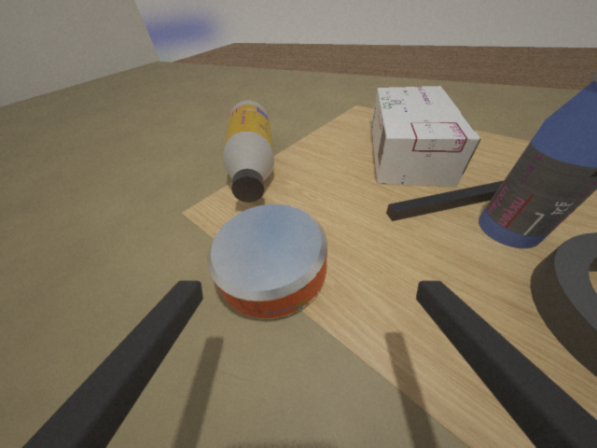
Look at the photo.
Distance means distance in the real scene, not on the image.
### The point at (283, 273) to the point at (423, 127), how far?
19.6 centimeters

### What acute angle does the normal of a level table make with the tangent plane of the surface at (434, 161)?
0 degrees

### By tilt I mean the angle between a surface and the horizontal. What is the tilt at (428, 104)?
0 degrees

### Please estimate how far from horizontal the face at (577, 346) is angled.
90 degrees

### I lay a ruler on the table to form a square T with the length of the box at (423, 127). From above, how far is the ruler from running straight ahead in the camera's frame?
80 degrees

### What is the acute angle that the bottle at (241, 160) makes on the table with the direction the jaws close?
82 degrees

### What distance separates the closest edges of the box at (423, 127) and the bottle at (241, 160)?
11.2 centimeters

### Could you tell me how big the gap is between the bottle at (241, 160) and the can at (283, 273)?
2.9 centimeters

